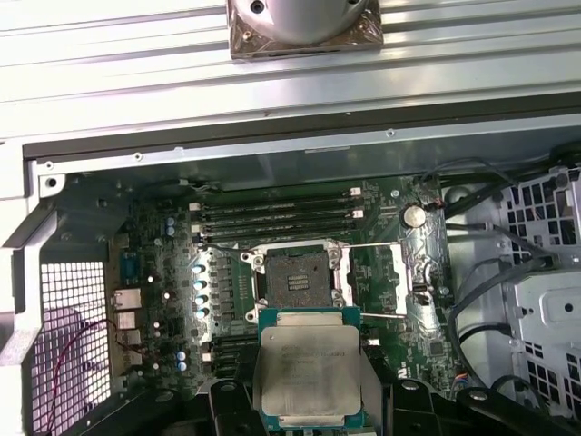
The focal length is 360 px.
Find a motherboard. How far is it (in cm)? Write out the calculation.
Location: (211, 258)
Edges: (119, 289), (449, 284)
Size in the image = √((449 − 119)² + (289 − 284)²) = 330 px
Real size ≈ 29.8 cm
Distance from the camera = focal length × real size / size in the image = 360 × 29.8 / 330 = 32.5 cm
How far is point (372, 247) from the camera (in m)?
0.337
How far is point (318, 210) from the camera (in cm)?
33.9
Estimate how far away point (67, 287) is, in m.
0.255
